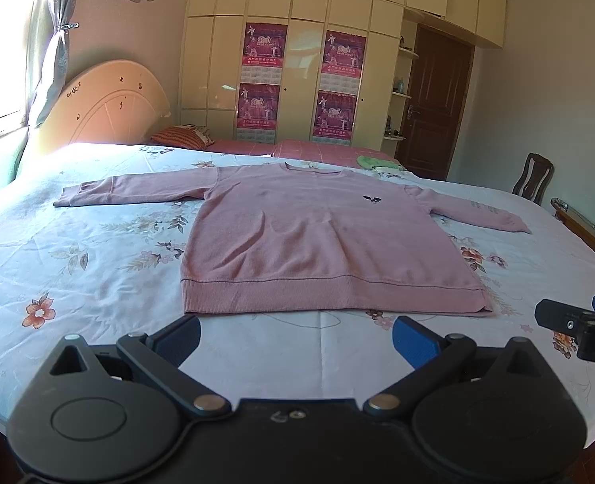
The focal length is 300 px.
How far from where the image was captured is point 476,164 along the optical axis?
10.005 feet

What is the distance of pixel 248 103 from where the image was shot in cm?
258.8

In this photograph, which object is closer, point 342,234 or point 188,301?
point 188,301

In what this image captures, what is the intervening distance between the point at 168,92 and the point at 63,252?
2404mm

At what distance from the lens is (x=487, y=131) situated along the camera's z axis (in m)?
2.754

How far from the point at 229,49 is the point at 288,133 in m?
1.029

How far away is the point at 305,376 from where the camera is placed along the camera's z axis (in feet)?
0.885

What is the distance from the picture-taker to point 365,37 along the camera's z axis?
228.2cm

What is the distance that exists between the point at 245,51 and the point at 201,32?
1.578 ft

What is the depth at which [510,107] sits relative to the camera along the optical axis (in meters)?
2.308

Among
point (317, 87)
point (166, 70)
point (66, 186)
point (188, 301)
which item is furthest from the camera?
point (317, 87)

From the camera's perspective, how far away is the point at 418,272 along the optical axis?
44.3 cm

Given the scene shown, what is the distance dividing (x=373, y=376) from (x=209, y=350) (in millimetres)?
170

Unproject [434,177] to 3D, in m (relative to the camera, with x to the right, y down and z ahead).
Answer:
(1.794, -0.845, 3.543)

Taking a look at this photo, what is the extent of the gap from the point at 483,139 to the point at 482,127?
6.47 inches

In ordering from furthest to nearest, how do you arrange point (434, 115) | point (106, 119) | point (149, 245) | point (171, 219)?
point (434, 115) > point (106, 119) > point (171, 219) > point (149, 245)

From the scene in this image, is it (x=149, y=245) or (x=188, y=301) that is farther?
(x=149, y=245)

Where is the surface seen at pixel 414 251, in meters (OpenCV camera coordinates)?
(0.206, 0.017, 0.498)

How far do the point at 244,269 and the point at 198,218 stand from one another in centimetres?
16.4

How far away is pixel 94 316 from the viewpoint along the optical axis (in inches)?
11.22

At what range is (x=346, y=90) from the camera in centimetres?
257.4

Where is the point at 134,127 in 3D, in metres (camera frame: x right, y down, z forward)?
(-1.076, -0.762, 1.643)

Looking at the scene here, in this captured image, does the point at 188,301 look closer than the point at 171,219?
Yes
